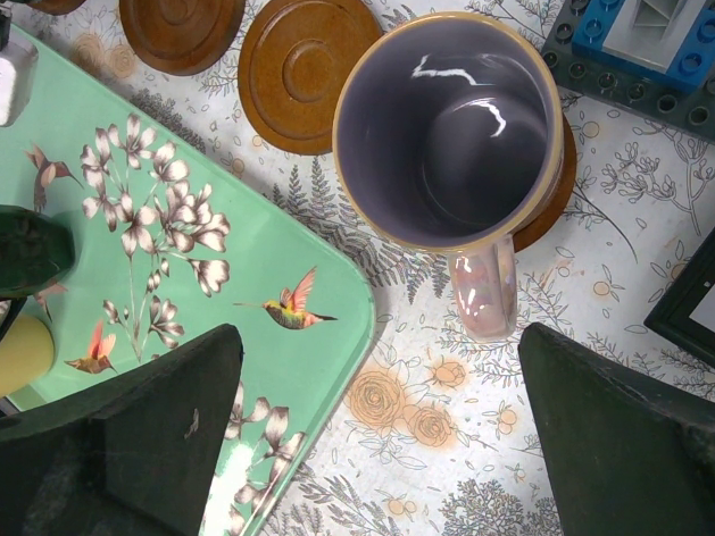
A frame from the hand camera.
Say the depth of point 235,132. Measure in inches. Approximately 14.4 in.
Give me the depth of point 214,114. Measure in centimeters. 37.1 cm or so.
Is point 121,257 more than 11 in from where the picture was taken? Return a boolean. True
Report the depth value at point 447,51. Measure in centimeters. Its depth is about 20.1 cm.
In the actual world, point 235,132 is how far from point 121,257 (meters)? That's roughly 0.150 m.
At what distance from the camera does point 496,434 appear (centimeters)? Point 496,434 sits about 30.5 cm away.
